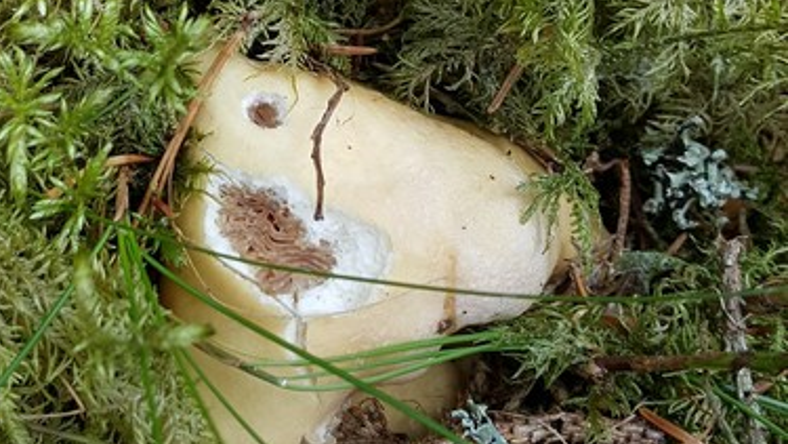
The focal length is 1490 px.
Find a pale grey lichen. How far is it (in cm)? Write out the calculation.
Position in the image: (690, 177)
Edges: (669, 148), (715, 209)
Span in the image = sqrt((715 - 669)^2 + (209 - 148)^2) = 76 px
Real span: about 1.6 cm
Distance from the camera = focal length * real span / span in the image = 1490 * 1.6 / 76 = 31.4 cm
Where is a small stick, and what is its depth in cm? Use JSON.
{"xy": [740, 337], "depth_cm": 28.0}
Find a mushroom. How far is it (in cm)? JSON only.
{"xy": [351, 232], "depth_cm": 27.4}
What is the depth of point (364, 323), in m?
0.27
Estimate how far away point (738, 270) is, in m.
0.29
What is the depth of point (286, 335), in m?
0.27
